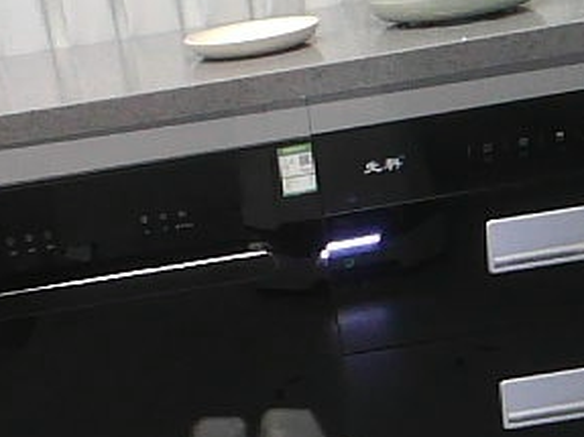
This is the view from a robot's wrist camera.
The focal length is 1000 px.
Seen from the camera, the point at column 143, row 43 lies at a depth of 1.73 m.
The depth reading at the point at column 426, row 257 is 1.36 m.
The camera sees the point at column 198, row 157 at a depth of 1.29 m.
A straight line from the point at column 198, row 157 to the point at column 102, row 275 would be 0.20 m long.
